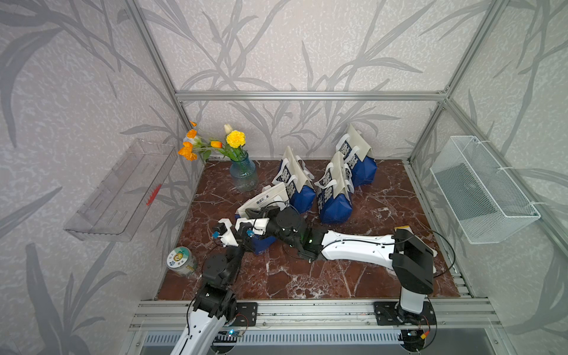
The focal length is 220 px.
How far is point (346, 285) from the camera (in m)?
0.813
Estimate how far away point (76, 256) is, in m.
0.563
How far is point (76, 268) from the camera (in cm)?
56.3
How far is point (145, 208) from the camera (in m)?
0.654
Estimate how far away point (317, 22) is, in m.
0.775
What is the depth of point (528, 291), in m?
0.647
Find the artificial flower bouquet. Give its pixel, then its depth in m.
(193, 144), 0.932 m
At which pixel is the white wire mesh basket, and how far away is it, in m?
(495, 213), 0.609 m
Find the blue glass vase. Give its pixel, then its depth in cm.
(243, 175), 101.0 cm
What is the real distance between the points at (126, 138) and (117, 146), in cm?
4.9
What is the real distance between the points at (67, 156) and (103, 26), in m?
0.398
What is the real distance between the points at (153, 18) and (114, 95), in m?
0.312
